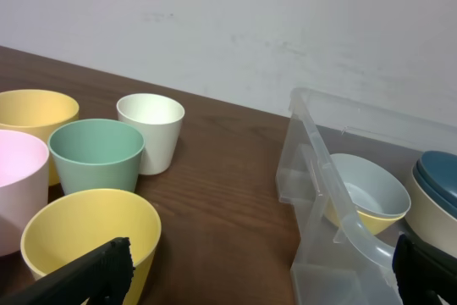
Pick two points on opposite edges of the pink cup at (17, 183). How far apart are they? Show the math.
Physical size ≈ 9.7 cm
Edge pixels: (17, 131), (17, 250)
Apparent size = 250 − 131 = 119 px
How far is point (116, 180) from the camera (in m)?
0.242
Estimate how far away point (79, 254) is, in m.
0.206
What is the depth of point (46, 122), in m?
0.293
